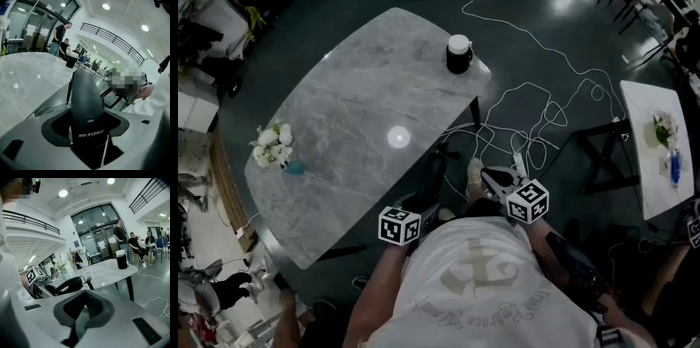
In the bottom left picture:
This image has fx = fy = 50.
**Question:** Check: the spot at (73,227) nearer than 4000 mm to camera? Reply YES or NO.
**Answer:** YES

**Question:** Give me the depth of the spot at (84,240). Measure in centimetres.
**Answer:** 325.6 cm

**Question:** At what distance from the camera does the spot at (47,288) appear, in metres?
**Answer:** 0.199 m

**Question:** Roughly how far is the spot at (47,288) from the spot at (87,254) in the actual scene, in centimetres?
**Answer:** 307.9 cm

